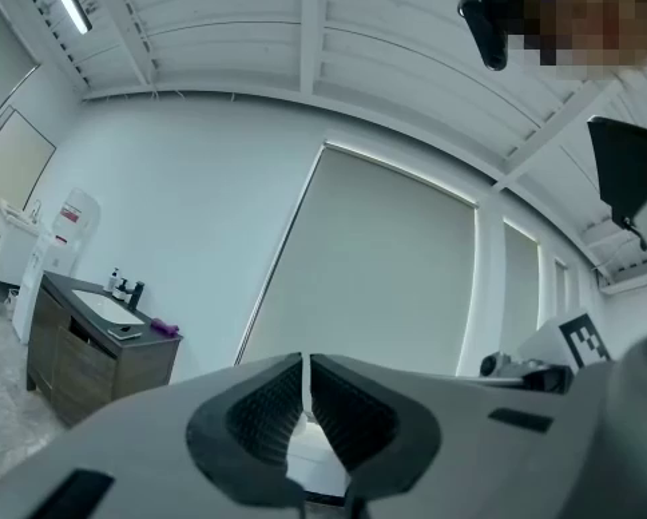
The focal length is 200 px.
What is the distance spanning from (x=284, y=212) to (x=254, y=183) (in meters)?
0.322

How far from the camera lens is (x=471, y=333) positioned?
1.395 meters

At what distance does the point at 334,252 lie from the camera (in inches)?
57.33

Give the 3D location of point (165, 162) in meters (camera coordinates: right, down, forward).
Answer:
(-1.328, -0.824, 1.310)

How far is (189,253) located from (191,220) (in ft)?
0.809

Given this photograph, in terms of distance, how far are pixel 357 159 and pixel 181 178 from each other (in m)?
1.505

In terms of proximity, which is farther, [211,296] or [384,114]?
[384,114]

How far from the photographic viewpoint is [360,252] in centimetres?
147.8

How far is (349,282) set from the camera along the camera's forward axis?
140.9cm

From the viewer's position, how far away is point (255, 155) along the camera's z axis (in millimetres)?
1416

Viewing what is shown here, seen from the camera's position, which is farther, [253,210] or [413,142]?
[413,142]

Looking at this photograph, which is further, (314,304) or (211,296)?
(314,304)

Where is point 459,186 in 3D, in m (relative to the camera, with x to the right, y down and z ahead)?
(1.285, -0.671, 1.669)

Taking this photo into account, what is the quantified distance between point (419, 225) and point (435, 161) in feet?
2.111

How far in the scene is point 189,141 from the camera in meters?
1.391

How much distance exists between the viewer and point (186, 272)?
3.683 ft

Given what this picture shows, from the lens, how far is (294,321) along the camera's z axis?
4.274ft

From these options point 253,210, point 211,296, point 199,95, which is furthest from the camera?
point 199,95

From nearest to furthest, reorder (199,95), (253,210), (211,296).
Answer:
(211,296), (253,210), (199,95)

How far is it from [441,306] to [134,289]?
2165 millimetres

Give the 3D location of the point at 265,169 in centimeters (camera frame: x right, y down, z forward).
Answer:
(-42.9, -67.9, 139.2)

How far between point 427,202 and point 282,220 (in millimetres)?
1275

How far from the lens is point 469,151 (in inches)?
57.19
